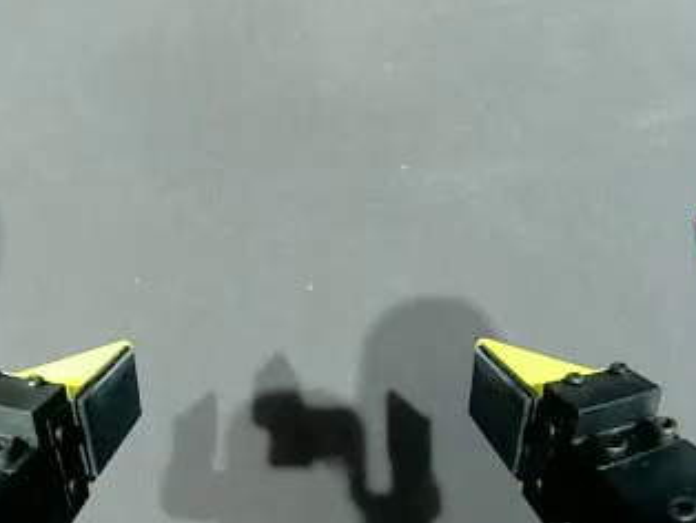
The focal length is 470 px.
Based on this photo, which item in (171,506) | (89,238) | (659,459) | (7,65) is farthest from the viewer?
(7,65)

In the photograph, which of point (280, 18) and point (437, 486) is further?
point (280, 18)

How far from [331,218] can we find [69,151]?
184mm

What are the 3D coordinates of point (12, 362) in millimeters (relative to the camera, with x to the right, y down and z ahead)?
(-201, 71, 231)

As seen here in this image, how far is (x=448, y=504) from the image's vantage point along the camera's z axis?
0.705ft

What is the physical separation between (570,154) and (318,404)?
0.210 metres

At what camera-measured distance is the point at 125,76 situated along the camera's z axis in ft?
0.946

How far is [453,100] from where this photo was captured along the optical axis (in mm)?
280

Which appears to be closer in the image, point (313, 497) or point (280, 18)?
point (313, 497)

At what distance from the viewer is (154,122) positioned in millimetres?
277

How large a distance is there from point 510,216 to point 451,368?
92 mm

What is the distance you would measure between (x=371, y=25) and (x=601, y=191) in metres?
0.192

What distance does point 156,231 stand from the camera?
0.840 feet

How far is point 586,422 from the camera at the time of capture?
70mm

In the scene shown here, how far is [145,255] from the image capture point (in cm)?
25.2

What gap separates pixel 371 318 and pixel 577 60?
0.235 meters

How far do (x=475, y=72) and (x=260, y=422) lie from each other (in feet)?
0.820

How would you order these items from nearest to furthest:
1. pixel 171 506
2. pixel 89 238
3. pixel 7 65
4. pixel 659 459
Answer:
pixel 659 459, pixel 171 506, pixel 89 238, pixel 7 65

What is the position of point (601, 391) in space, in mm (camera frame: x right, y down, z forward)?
(46, 25, 75)

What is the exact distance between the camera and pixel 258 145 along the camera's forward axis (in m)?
0.272

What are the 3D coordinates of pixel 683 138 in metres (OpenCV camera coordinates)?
(0.249, -0.076, 0.272)

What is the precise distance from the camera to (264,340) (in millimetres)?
240

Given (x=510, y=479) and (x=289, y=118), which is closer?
(x=510, y=479)
